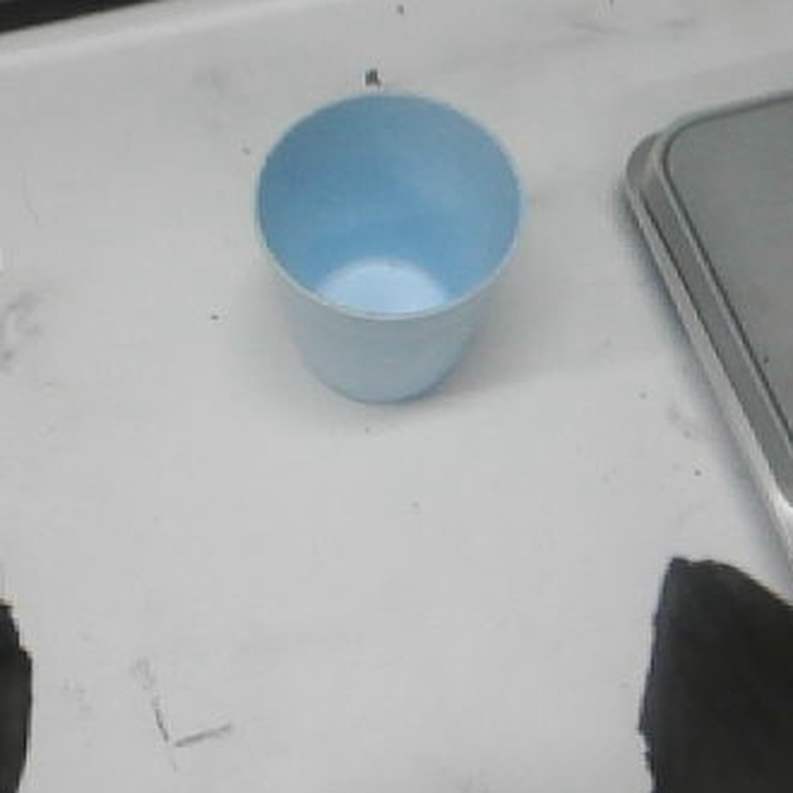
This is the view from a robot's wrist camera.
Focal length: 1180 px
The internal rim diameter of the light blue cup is 0.072 m.
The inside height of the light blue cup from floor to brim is 0.075 m.
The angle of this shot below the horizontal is 66 deg.
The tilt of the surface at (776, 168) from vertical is 87 deg.
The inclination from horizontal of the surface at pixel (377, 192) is 82 deg.
